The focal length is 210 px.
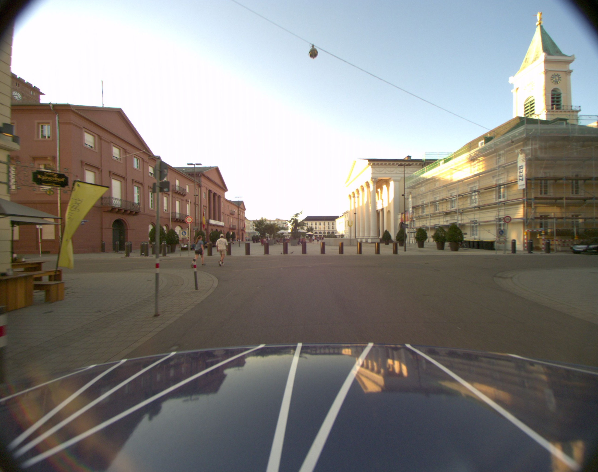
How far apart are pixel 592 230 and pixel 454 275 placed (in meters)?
27.3

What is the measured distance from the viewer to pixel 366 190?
52819 mm

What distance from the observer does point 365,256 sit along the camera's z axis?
16674mm

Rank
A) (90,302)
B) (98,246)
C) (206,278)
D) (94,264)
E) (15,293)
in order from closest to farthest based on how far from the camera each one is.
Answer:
(15,293), (90,302), (206,278), (94,264), (98,246)

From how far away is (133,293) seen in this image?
256 inches

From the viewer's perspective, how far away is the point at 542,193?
2207cm

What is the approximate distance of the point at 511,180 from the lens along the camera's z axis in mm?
23030

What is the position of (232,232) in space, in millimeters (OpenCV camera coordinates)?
(-24200, -1983, 74682)

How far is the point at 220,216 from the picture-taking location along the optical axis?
62.2 m

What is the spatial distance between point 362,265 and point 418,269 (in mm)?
2829

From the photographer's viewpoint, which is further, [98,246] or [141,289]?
[98,246]

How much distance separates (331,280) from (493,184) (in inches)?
1135

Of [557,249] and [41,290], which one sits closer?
[41,290]

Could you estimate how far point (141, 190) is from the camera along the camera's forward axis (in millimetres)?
29589

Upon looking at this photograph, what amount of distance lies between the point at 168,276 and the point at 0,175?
5.48 metres

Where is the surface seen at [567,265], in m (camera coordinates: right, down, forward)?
(15.01, 1.53, 11.81)

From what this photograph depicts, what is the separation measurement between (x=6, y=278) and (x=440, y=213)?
129ft

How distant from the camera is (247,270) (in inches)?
415

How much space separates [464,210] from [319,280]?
30.4 meters

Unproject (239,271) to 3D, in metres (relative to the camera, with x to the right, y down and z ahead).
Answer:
(-2.98, 1.64, 10.30)

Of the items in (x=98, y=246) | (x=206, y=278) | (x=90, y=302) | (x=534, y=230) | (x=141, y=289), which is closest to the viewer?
(x=90, y=302)

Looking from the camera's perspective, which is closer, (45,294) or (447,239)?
(45,294)

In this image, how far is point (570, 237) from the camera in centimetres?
2189
